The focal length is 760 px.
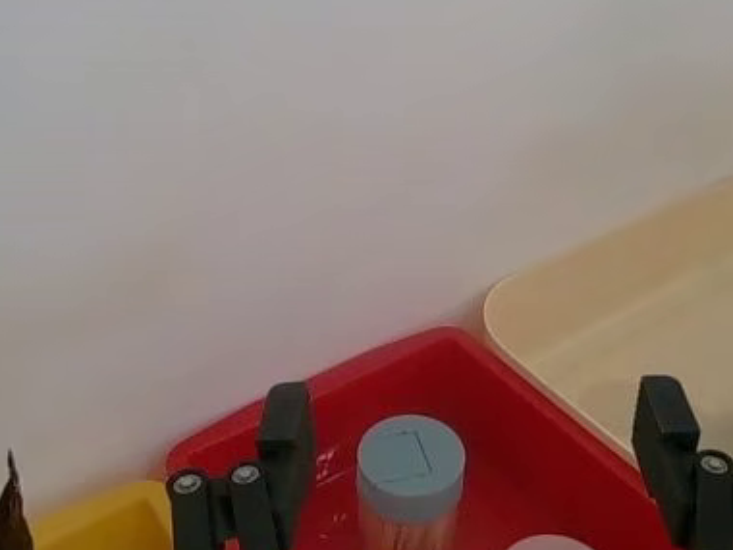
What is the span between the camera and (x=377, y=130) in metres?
0.368

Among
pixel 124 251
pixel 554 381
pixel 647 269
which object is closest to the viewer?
pixel 124 251

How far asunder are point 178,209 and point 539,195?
0.222 m

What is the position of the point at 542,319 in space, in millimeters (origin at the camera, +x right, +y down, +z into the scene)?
(118, 30, 499)

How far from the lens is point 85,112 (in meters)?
0.292

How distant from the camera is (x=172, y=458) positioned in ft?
1.209

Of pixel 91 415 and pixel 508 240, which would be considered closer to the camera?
pixel 91 415

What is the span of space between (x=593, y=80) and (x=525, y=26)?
2.72 inches

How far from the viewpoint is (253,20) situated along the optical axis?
1.019 feet

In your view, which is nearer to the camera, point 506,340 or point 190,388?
point 190,388

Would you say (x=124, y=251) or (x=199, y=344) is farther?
(x=199, y=344)

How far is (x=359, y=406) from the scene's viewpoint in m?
0.419

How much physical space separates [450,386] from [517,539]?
9.6 centimetres

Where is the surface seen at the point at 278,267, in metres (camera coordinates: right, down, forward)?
(-0.041, -0.003, 0.371)

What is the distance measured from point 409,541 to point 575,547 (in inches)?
3.20

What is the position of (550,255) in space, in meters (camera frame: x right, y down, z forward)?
(0.121, -0.012, 0.490)

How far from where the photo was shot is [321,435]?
0.413 metres

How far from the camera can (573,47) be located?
1.360ft

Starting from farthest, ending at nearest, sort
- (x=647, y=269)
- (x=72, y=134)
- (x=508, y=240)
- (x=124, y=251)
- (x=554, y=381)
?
(x=647, y=269)
(x=554, y=381)
(x=508, y=240)
(x=124, y=251)
(x=72, y=134)

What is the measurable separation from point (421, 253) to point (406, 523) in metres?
0.150

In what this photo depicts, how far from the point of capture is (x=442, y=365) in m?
0.439

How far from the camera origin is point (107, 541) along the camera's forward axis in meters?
0.347

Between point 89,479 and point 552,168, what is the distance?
0.987 ft
